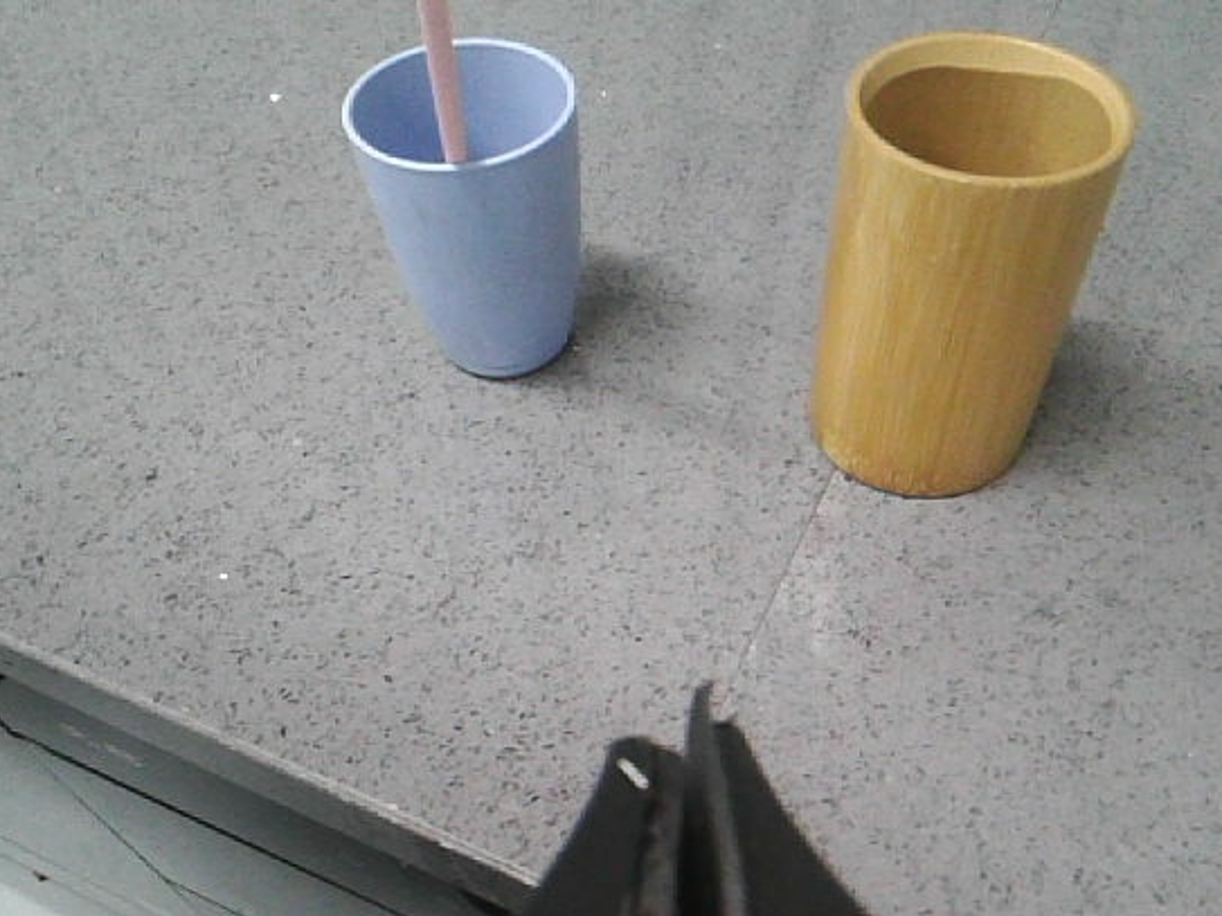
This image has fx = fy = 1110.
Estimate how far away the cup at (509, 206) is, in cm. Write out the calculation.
Actual size ~ 6.9 cm
Opposite edges: (379, 211), (580, 204)
Size in pixels = sqrt((580 - 379)**2 + (211 - 204)**2) = 201 px
Distance from the camera = focal length * actual size / size in pixels = 1110 * 6.9 / 201 = 38.1 cm
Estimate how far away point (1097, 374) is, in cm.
43.6
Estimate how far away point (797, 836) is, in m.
0.091
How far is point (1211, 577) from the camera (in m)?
0.374
